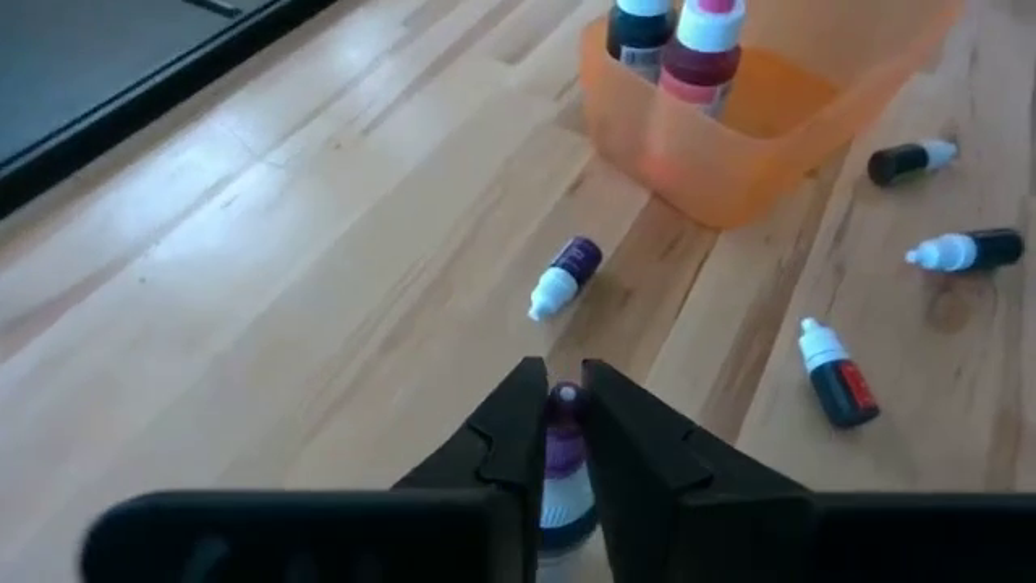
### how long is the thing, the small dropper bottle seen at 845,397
5.0 cm.

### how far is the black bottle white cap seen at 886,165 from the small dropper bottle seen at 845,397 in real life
15.6 cm.

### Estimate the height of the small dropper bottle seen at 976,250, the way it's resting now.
1.7 cm.

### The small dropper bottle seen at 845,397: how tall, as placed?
1.8 cm.

